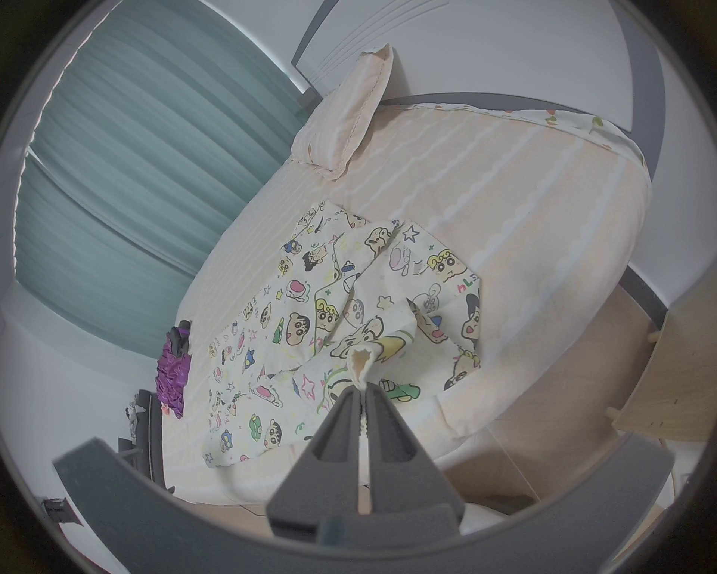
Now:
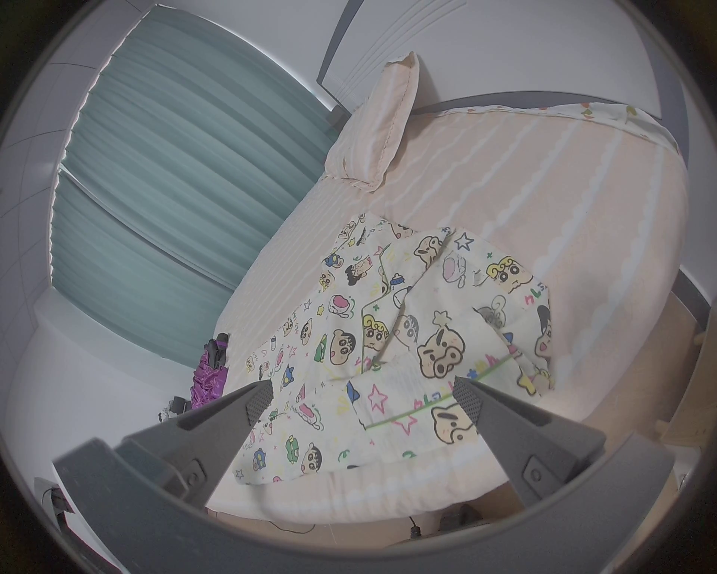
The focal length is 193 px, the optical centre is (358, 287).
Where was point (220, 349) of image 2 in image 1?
[183, 337]
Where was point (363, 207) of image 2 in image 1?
[323, 195]
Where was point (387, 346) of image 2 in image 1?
[338, 328]
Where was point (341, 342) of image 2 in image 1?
[296, 324]
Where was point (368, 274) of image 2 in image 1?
[324, 260]
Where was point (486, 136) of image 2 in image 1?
[447, 134]
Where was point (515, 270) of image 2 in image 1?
[451, 262]
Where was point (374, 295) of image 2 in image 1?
[327, 281]
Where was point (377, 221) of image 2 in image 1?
[335, 210]
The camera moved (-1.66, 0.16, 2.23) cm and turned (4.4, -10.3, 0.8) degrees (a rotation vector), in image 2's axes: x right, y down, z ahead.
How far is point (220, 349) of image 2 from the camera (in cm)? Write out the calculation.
In image 1: (183, 337)
Lens distortion: too large to triangulate
Estimated depth ≈ 79.1 cm
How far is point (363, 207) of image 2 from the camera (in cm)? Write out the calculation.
In image 1: (323, 195)
Lens distortion: small
Corrected for the turn = (323, 195) rotated by (-4.4, 10.3, -0.8) degrees = (358, 214)
Disparity in y = 214 - 207 = 7 px, too small to triangulate
Estimated depth ≈ 46.2 cm
